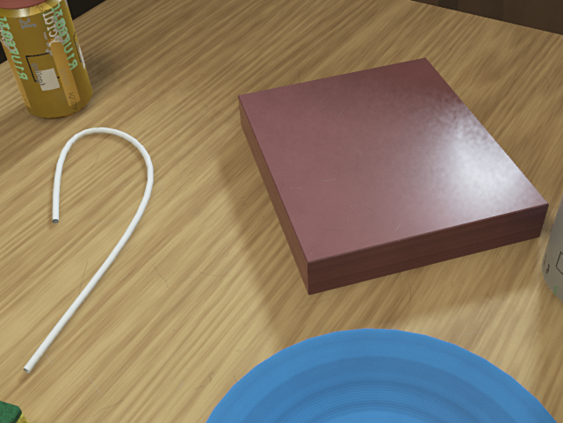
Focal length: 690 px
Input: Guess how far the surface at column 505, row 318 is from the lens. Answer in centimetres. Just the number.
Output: 45.6
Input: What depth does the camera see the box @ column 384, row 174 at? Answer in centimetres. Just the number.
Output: 51.5
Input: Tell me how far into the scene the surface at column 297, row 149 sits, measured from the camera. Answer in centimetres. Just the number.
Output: 54.2
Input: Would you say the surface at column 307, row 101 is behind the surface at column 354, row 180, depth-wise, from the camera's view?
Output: Yes
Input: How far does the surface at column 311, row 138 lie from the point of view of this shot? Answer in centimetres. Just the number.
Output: 55.2
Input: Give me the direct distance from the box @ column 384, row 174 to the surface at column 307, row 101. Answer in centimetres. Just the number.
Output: 11.4
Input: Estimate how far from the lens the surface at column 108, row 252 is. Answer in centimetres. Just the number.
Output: 52.0
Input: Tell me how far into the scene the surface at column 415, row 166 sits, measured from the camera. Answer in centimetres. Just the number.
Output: 52.0
